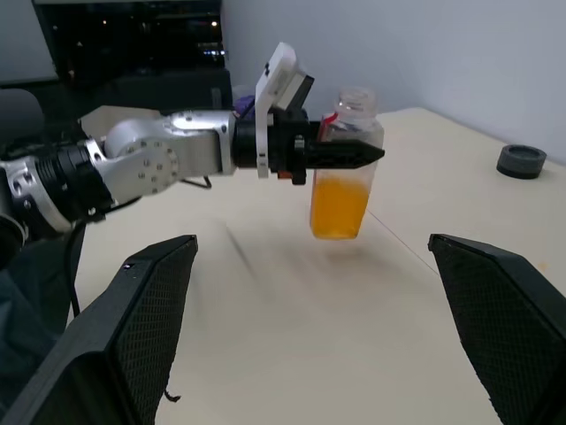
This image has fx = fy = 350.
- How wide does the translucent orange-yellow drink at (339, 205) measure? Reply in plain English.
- The breadth of the translucent orange-yellow drink at (339, 205) is about 55mm.
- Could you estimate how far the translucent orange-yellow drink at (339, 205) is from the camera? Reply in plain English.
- Measured from the camera, the translucent orange-yellow drink at (339, 205) is 347mm away.
